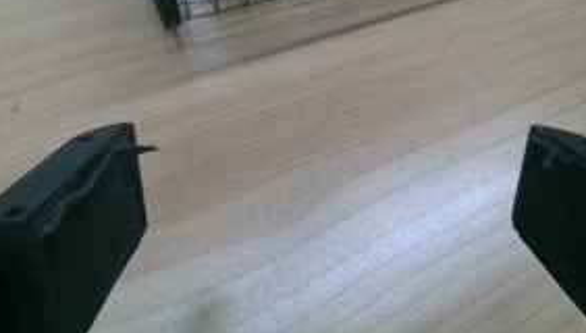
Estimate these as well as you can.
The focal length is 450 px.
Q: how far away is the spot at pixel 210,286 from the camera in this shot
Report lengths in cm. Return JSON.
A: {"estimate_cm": 13.9}
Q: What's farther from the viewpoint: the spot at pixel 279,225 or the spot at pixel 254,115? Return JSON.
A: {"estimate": "spot at pixel 254,115"}
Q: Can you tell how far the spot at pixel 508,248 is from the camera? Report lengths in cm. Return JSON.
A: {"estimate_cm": 14.5}
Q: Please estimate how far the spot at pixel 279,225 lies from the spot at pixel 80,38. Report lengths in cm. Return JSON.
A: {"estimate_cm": 12.3}
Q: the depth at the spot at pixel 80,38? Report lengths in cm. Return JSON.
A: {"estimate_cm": 19.4}
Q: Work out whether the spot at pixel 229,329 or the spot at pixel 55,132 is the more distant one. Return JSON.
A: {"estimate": "spot at pixel 55,132"}
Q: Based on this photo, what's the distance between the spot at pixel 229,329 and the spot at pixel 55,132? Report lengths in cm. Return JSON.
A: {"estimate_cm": 9.9}
